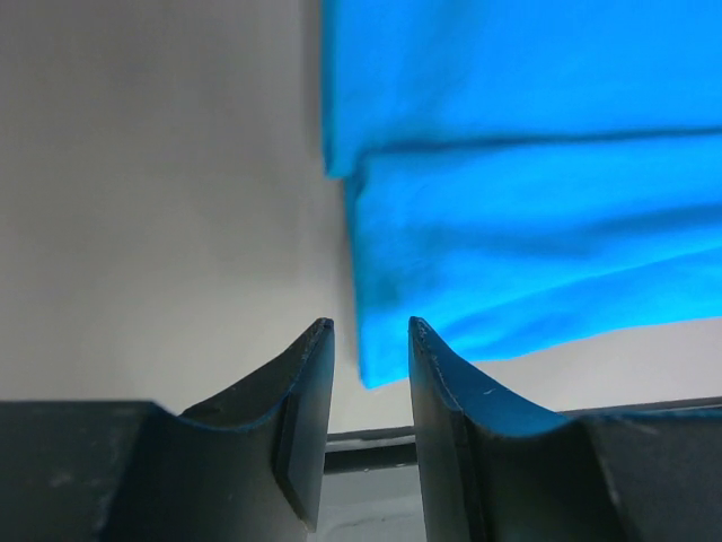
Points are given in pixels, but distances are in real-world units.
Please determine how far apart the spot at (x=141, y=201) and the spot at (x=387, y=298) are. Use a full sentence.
The straight-line distance between the spot at (x=141, y=201) and the spot at (x=387, y=298) is 9.2 cm.
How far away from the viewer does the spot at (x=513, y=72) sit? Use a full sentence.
The depth of the spot at (x=513, y=72) is 12.5 cm.
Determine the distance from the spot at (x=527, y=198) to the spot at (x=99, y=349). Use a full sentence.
The real-world distance between the spot at (x=527, y=198) and the spot at (x=99, y=349) is approximately 17.2 cm.
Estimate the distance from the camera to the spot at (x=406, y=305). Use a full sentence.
The spot at (x=406, y=305) has a depth from the camera of 17.6 cm.
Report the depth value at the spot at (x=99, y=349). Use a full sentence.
The distance from the camera to the spot at (x=99, y=349) is 17.2 cm.
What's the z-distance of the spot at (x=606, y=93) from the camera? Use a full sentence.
From the lens, the spot at (x=606, y=93) is about 13.5 cm away.
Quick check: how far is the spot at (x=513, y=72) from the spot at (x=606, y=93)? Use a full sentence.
Measured in 3D, the distance from the spot at (x=513, y=72) to the spot at (x=606, y=93) is 3.4 cm.
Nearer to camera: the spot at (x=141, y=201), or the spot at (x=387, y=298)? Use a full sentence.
Checking the spot at (x=141, y=201) against the spot at (x=387, y=298), the one with less depth is the spot at (x=141, y=201).
